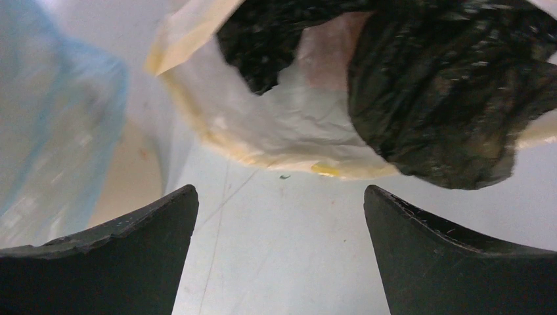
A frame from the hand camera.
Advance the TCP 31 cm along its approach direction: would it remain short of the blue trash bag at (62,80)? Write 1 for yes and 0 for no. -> 0
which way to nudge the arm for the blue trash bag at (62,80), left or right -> Confirmed: left.
